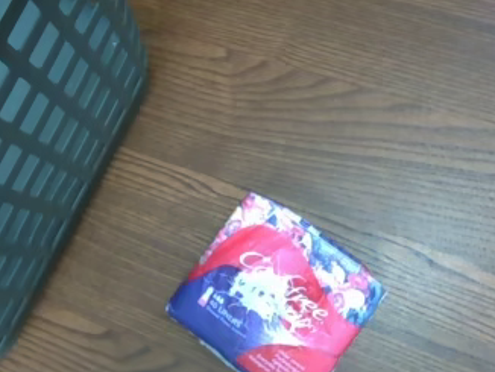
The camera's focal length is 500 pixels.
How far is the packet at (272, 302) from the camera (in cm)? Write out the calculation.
True span ~ 13.1 cm
Edges: (205, 252), (342, 355)
Span in the image = sqrt((342 - 205)**2 + (355 - 252)**2) = 171 px
Depth = focal length * true span / span in the image = 500 * 13.1 / 171 = 38.3 cm
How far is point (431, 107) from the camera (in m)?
0.43
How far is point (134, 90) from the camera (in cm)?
42.7
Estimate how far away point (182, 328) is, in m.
0.44
